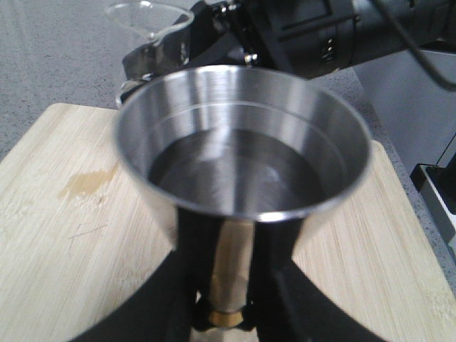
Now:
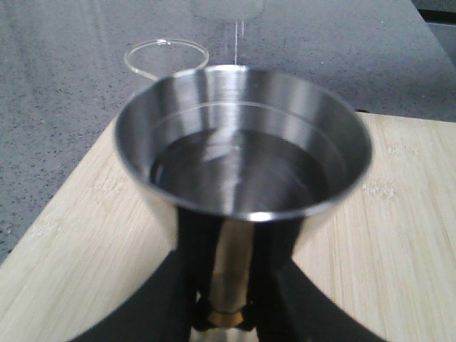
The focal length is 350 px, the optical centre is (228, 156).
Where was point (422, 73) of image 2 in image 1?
[332, 89]
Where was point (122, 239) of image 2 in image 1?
[23, 267]
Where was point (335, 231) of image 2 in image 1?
hidden
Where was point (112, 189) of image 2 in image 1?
[15, 213]
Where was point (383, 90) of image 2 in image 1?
hidden
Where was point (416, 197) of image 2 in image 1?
hidden
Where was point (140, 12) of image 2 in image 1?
[62, 22]
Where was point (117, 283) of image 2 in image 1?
[15, 313]
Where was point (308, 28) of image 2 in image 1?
hidden
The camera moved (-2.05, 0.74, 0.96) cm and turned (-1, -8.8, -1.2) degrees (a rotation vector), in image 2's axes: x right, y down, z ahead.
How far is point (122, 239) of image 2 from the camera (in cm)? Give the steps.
Same point in image 1: (23, 267)
Lens distortion: small
With the camera's turn undone = (23, 267) rotated by (1, 8.8, 1.2) degrees = (89, 249)
Shift in x = 89 - 122 = -33 px
Pixels from centre = 89 - 228 = -139 px
Depth = (focal length · move right - pixels from centre · move ahead) / shift = (350 · (-2.05) - (-139) · 0.96) / (-33) = (-717.5 - (-133.44)) / (-33) = -584.06 / (-33) = 17.7 cm
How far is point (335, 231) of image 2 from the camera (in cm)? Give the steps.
Same point in image 1: hidden, so can't triangulate
Depth by eye ≈ 19.0 cm
